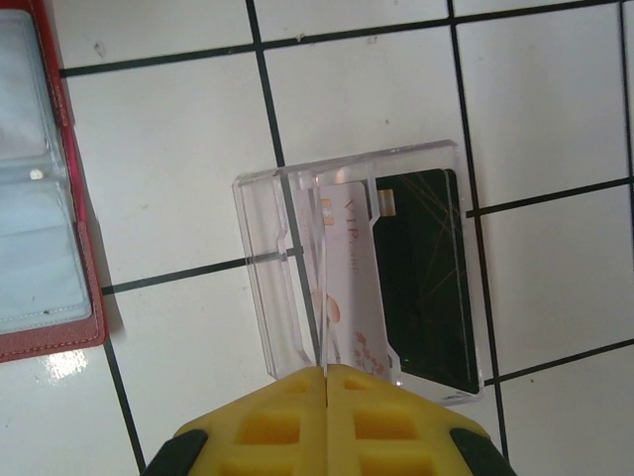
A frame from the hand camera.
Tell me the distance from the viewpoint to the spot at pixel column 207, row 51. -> about 18.1 cm
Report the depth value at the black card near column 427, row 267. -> about 15.6 cm
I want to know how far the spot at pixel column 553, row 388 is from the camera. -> about 23.5 cm
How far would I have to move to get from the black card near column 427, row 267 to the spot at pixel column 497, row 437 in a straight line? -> about 14.7 cm
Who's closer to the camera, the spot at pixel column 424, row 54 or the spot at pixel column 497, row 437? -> the spot at pixel column 424, row 54
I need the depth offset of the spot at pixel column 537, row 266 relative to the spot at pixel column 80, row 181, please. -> about 4.6 cm
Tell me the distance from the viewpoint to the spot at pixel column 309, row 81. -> about 19.0 cm
